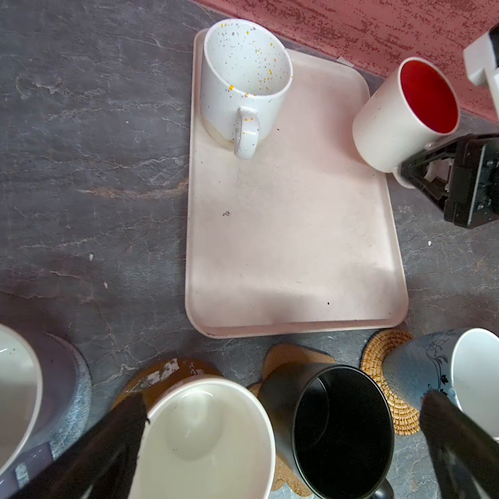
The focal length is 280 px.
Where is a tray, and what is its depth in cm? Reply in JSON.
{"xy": [292, 241], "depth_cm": 34.1}
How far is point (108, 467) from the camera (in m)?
0.08
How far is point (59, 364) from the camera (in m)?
0.18
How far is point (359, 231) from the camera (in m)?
0.38
